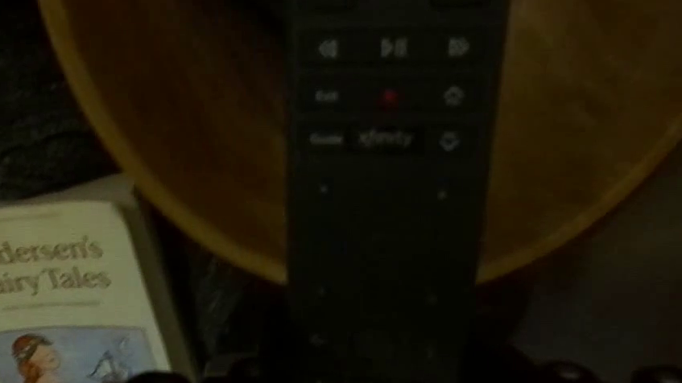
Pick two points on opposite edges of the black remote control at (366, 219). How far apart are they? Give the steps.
Actual size ≈ 4.3 cm
Edge pixels: (286, 219), (482, 221)
Size in the image = √((482 - 286)² + (221 - 219)²) = 196 px
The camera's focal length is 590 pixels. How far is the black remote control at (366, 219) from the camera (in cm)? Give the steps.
Distance from the camera = focal length · actual size / size in the image = 590 · 4.3 / 196 = 12.9 cm
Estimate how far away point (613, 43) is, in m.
0.28
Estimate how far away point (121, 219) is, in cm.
28.2
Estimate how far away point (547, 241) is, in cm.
27.0
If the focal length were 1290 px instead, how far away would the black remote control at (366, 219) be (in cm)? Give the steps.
Distance from the camera = focal length · actual size / size in the image = 1290 · 4.3 / 196 = 28.3 cm
